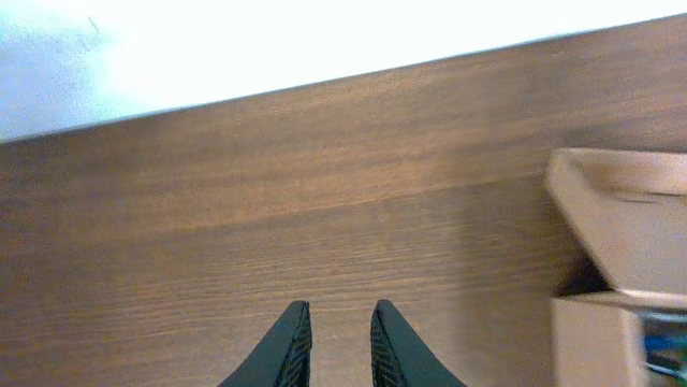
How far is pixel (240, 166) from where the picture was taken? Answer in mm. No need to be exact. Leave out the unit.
397

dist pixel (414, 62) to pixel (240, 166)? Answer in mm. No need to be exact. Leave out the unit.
232

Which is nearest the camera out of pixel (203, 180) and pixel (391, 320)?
pixel (391, 320)

